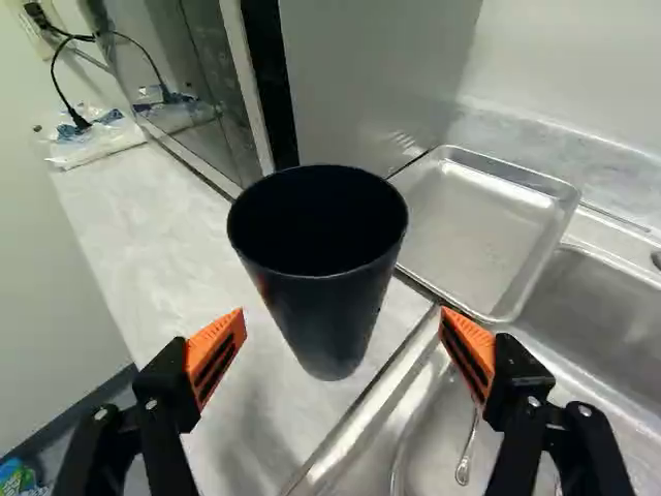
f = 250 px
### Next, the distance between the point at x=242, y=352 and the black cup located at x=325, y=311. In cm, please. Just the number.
17

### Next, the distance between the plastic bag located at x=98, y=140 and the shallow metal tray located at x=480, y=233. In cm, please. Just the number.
76

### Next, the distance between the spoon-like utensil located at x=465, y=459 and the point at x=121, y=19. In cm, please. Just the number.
73

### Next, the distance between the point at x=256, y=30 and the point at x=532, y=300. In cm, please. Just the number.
49

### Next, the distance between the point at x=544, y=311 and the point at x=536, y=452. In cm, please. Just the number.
41

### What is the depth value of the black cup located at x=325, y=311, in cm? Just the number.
12

